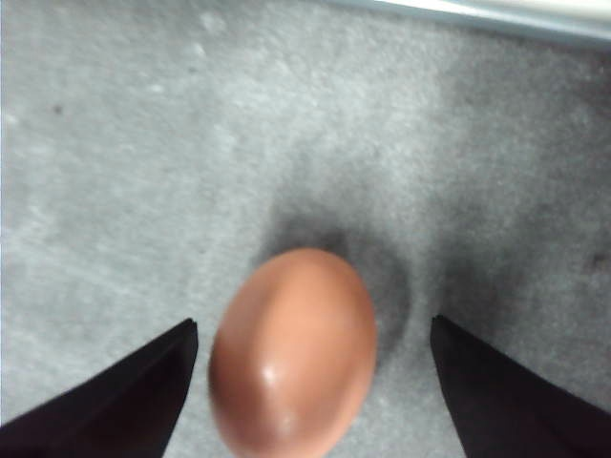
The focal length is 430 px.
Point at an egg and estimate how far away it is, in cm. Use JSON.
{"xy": [291, 364], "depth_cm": 10.1}
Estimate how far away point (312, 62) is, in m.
0.145
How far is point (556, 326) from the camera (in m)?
0.123
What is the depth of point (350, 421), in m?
0.110
